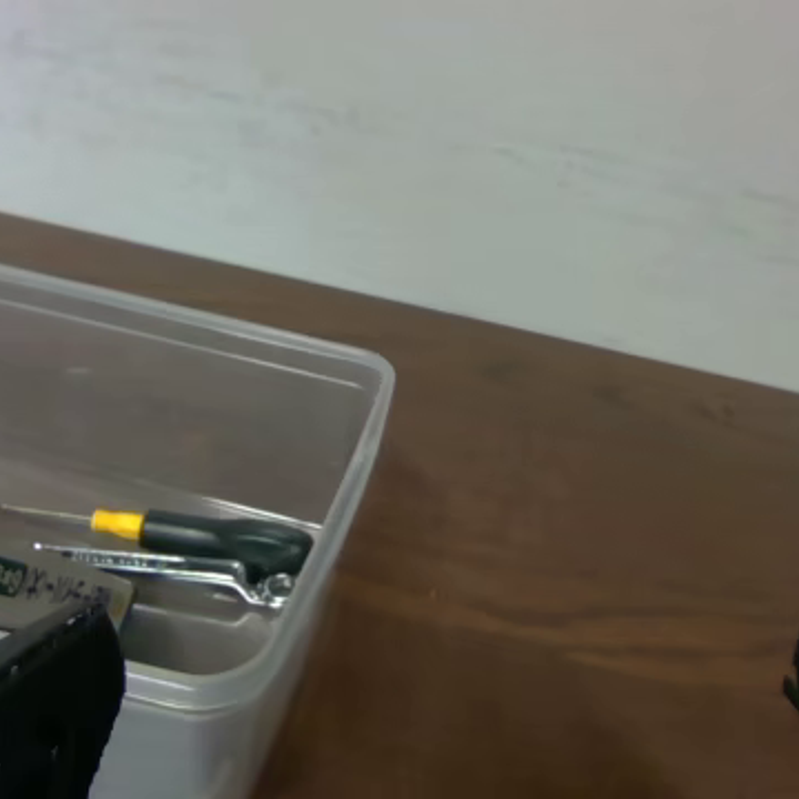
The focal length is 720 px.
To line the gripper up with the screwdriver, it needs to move 0.085 meters to the left.
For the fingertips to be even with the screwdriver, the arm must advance 0.194 meters.
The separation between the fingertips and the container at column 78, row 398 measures 0.309 meters.
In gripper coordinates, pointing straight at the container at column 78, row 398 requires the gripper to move down.
